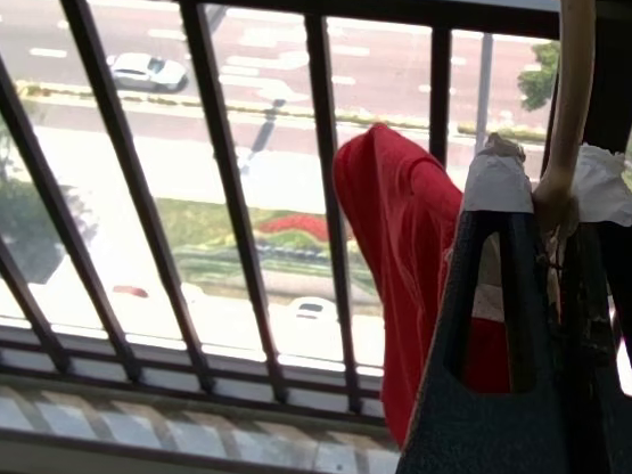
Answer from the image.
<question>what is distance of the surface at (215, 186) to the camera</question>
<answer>98.5 centimetres</answer>
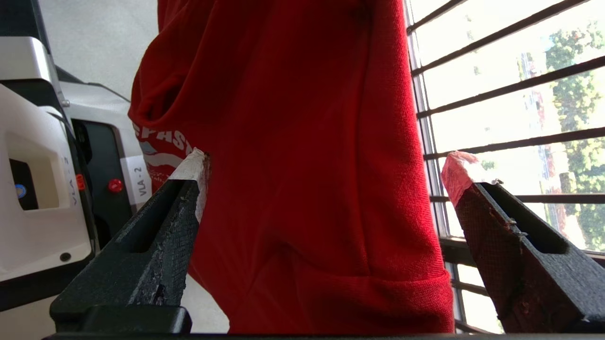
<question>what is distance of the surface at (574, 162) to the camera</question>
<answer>62.8 centimetres</answer>
